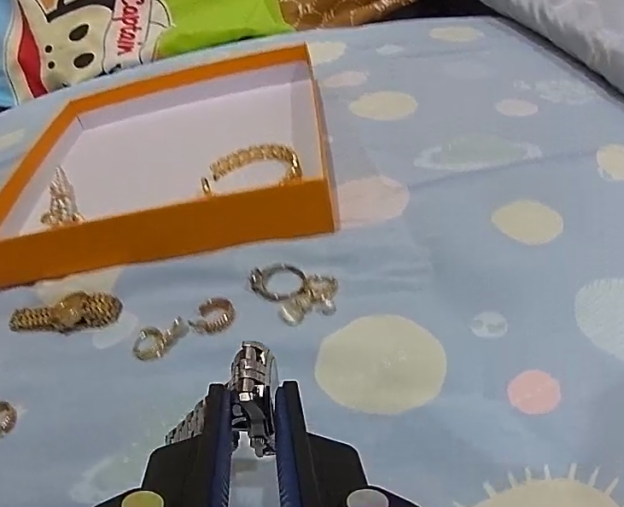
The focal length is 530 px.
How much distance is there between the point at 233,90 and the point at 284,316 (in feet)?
0.829

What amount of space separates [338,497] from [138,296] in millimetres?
183

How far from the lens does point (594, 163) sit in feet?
0.869

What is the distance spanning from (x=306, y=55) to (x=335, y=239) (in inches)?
8.09

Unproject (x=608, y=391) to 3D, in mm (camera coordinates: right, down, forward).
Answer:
(107, 47, 163)

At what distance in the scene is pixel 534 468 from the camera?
14.9 centimetres

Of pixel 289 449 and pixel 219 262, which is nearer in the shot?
pixel 289 449

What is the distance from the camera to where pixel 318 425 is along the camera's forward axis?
0.176m

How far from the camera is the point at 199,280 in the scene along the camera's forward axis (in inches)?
9.49

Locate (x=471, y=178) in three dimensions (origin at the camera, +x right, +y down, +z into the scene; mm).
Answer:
(85, -40, 271)

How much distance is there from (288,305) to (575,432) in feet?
0.409

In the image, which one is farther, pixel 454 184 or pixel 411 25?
pixel 411 25

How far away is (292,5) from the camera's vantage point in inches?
20.73

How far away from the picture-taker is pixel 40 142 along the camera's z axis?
1.151 feet

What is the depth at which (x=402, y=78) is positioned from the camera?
1.272 feet

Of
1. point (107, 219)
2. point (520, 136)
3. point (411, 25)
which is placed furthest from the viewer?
point (411, 25)

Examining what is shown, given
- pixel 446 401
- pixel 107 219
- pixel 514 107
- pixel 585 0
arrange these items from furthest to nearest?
1. pixel 585 0
2. pixel 514 107
3. pixel 107 219
4. pixel 446 401

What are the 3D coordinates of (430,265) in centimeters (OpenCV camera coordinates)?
(5.2, 0.5, 22.6)

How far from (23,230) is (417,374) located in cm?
26.5

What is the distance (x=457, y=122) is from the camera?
1.053 feet

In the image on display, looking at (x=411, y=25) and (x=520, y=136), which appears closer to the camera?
(x=520, y=136)

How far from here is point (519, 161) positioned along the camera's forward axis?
27.6 cm

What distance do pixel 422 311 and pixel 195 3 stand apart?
48.6 centimetres
